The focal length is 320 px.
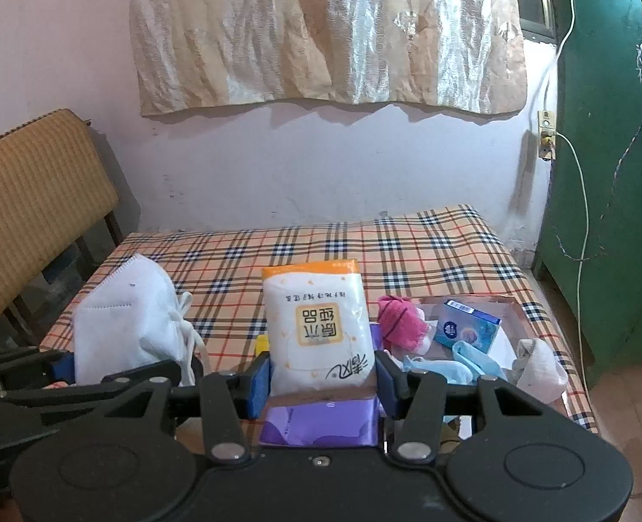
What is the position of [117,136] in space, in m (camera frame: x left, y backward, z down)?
(0.813, -1.014, -0.514)

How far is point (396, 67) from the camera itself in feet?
2.670

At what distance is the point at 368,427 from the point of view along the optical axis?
0.231 metres

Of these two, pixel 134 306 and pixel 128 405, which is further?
pixel 134 306

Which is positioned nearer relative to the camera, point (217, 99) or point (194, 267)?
point (194, 267)

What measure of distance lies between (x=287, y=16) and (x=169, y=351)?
3.226 feet

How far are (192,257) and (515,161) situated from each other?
1052 mm

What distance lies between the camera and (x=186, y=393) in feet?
0.267

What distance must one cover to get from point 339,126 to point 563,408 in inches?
37.37

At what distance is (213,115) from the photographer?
0.963m

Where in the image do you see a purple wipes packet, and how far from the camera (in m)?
(319, 423), 0.236 m

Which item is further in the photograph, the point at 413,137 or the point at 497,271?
the point at 413,137

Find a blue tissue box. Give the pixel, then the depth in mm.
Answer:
[465, 331], 339 mm

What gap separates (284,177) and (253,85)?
1.119 ft

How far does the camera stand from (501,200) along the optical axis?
1014mm

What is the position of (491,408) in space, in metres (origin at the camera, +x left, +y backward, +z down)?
(-0.043, -0.065, 0.036)

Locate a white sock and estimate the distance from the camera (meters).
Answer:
(537, 367), 0.262 meters

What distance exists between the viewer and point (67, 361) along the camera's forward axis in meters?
0.133

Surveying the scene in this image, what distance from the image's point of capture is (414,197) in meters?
1.064

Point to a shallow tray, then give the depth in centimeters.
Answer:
(512, 303), 38.1 centimeters

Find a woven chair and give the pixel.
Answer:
(37,205)

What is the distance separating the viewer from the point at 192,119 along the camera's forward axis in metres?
0.973

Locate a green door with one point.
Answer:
(610,175)
